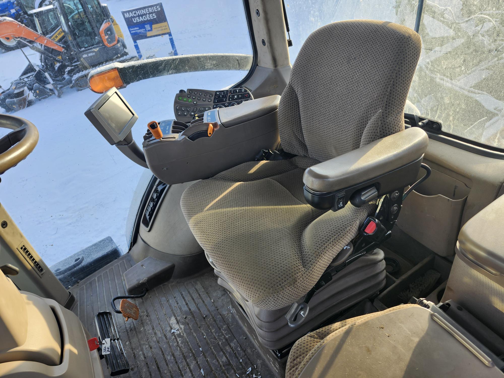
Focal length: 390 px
[INFO] estimated 3D distance, the fabric seat cushion at (267,229) to the fabric seat backrest at (347,87) (m): 0.52
[INFO] camera range to the padded armrest at (367,161) (m): 1.02
[INFO] depth reading for the fabric seat backrest at (347,87) (m): 1.25
[INFO] closer: the spot at (22,246) or the spot at (283,221): spot at (283,221)
[INFO] the black cable at (419,181) range from camera (m): 1.23
[INFO] the fabric seat cushion at (267,229) camera depth (m): 1.17
[INFO] d(the black cable at (419,181), the padded armrest at (367,161)) (m): 0.31
[INFO] less depth (the spot at (450,116) vs the spot at (301,264)): spot at (301,264)
